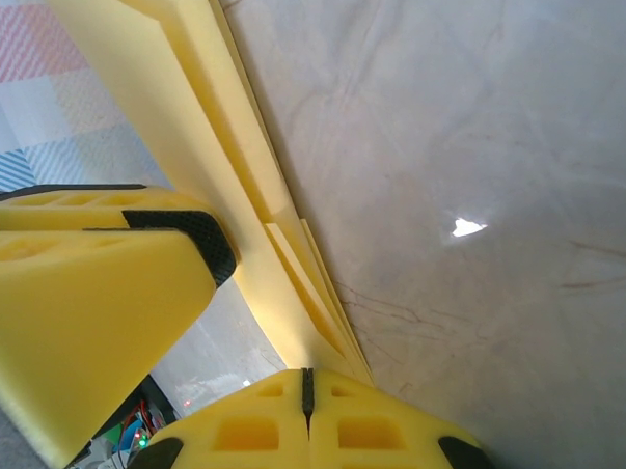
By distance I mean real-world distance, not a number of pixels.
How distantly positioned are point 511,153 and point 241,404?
60 millimetres

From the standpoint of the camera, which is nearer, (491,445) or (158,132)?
(491,445)

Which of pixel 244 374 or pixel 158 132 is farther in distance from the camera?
pixel 244 374

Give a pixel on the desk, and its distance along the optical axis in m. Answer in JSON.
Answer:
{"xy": [475, 125], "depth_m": 0.043}

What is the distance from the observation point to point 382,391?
0.254ft

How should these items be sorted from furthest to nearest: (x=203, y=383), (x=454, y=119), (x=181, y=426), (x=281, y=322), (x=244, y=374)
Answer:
(x=203, y=383), (x=244, y=374), (x=281, y=322), (x=181, y=426), (x=454, y=119)

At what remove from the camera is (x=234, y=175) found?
0.082m

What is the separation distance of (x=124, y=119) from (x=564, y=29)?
133 mm

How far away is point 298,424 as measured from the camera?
0.215 feet

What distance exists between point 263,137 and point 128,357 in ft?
0.145

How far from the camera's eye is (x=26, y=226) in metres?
0.093

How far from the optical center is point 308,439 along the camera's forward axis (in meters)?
0.062

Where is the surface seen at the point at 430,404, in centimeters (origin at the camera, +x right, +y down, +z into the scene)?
(2.0, 2.8, 6.8)

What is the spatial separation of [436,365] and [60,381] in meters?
0.057

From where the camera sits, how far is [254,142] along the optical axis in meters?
0.074

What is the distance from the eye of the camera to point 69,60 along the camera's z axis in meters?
0.159

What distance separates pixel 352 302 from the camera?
74 mm

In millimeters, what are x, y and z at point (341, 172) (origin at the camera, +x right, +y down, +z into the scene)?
(4, -9, 63)
